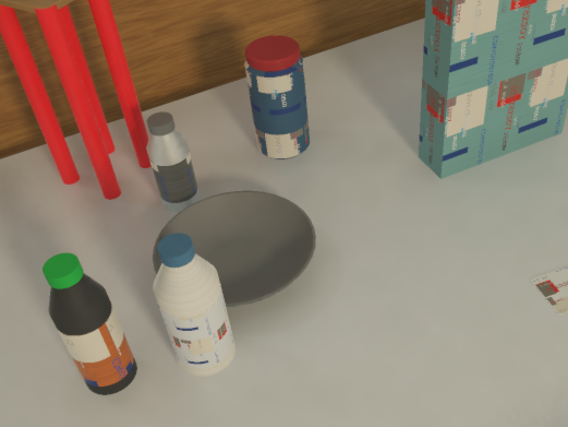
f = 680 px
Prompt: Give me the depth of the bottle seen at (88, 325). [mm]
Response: 607 mm

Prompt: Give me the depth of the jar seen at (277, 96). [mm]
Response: 856 mm

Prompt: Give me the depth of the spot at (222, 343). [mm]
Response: 661 mm

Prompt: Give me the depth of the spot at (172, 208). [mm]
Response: 865 mm

